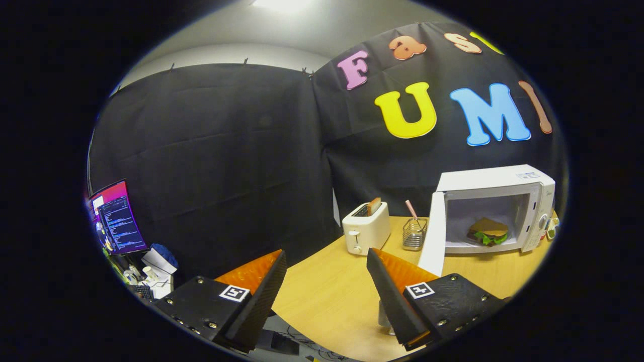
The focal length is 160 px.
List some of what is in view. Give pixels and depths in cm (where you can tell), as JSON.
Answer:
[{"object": "white toaster", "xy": [366, 229], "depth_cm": 51.1}, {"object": "sandwich", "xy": [487, 232]}, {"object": "lit monitor", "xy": [116, 219]}, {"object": "white microwave", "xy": [502, 186]}, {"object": "wooden table", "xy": [331, 291], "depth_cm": 39.7}, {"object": "wire basket", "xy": [414, 234]}]

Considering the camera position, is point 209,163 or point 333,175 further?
point 333,175

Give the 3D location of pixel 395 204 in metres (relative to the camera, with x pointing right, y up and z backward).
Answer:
(0.383, -0.107, -0.858)

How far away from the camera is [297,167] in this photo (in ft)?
3.184

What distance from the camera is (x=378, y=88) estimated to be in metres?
0.747

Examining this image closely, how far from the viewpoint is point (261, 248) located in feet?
2.641

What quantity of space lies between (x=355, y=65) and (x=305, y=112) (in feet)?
1.778

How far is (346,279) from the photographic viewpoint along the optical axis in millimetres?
443

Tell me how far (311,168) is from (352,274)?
75.7 cm

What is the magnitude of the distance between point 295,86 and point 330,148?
0.608m

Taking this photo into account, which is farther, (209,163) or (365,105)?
(365,105)

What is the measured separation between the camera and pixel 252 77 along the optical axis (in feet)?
2.543

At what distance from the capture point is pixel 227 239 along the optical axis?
2.281 ft

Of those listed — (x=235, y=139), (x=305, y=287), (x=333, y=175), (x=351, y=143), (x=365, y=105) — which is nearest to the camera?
(x=305, y=287)

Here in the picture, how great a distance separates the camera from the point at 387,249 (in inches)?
21.60

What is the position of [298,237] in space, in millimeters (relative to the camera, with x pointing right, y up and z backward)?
(-171, -349, -950)

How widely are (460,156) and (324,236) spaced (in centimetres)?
96.7

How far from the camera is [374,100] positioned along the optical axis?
0.798m
